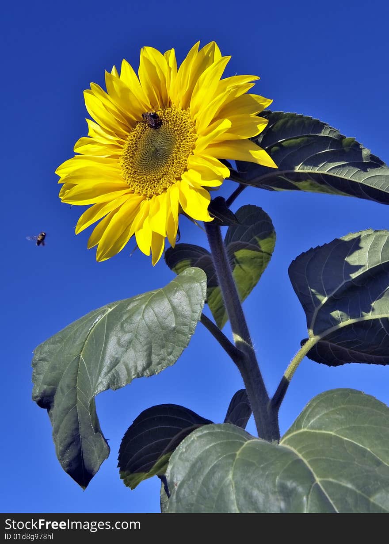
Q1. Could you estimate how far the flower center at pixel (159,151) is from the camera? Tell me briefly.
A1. 856 millimeters or so.

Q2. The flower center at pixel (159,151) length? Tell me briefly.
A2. About 94 millimeters.

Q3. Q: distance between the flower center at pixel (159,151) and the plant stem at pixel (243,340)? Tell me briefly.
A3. Best guess: 205 millimeters.

